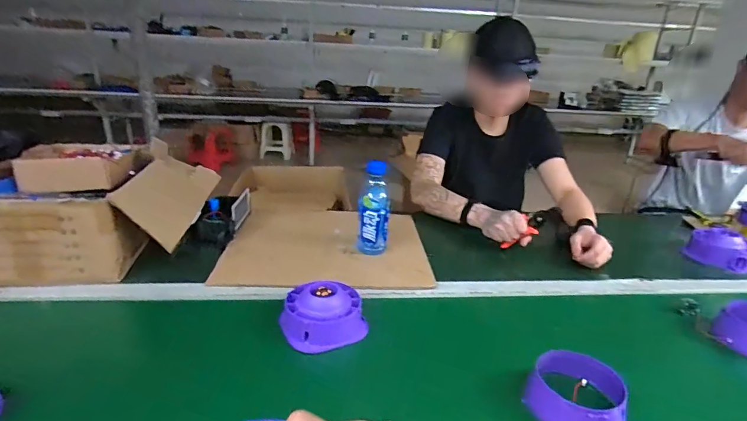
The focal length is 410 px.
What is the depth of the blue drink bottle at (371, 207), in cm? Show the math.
Edges: (375, 159), (372, 255)
True span ~ 21.4 cm
Span in the image = sqrt((375 - 372)**2 + (255 - 159)**2) = 96 px
Distance = focal length * true span / span in the image = 410 * 21.4 / 96 = 91.4 cm
